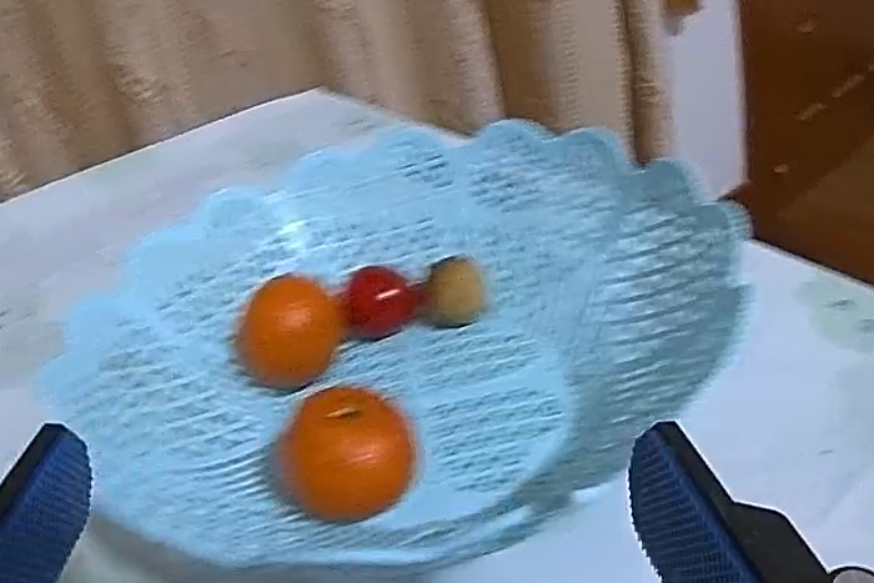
[request] the spot where the red tomato located at (377, 297) is: what camera-relative move (left/right, up/down, forward/back) gets the small orange fruit located at (350, 445) there?
[reply] 1.0 cm to the right; 3.3 cm up; 8.1 cm forward
[request] width of the small orange fruit located at (350, 445) more than 1.9 cm? (Y/N)
[reply] Y
